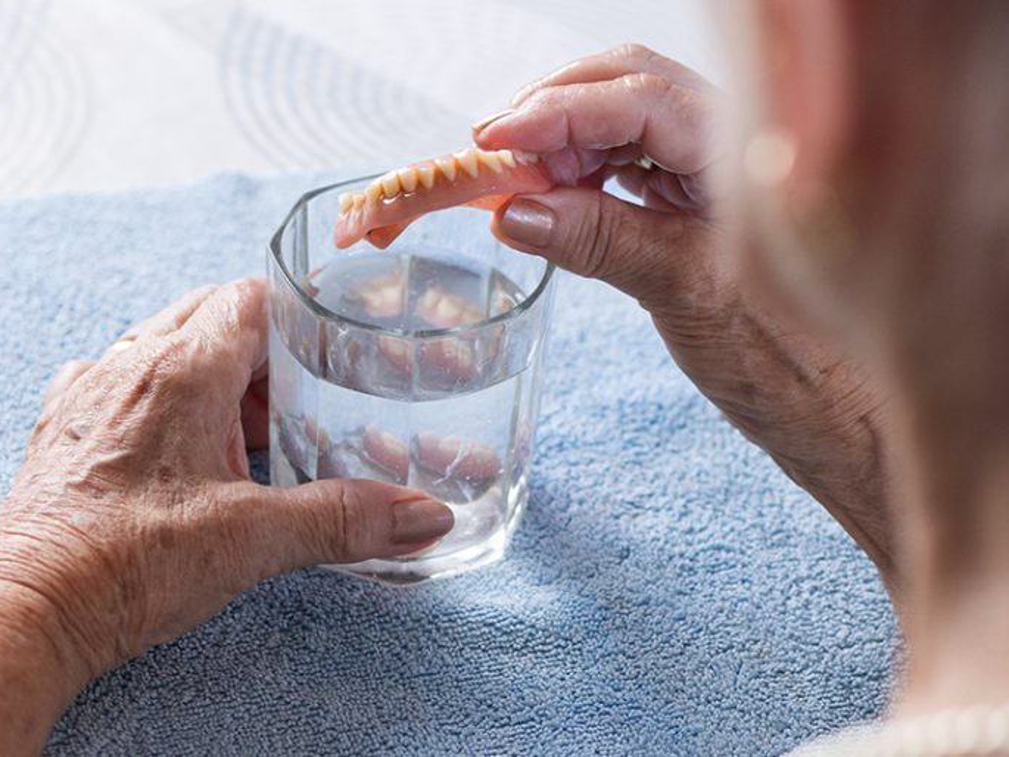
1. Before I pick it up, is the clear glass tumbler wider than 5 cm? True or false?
true
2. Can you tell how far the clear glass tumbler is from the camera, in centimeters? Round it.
58
